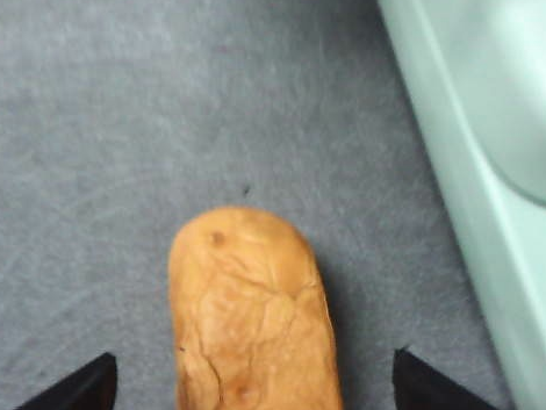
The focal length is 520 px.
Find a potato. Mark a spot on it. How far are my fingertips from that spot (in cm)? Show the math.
Where the fingertips would meet: pixel (258, 369), depth: about 12.3 cm
Potato: pixel (254, 360), depth: about 14.4 cm
Forward = object depth - fingertip depth = 14.4 - 12.3 = 2.1 cm
Right of the fingertips: about -0.1 cm
Down from the fingertips: about 0.3 cm
Total distance = sqrt(forward^2 + right^2 + down^2) = sqrt(2.1^2 + (-0.1)^2 + 0.3^2) = 2.1 cm
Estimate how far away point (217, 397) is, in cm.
14.0
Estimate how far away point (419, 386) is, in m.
0.103
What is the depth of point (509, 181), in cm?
15.3
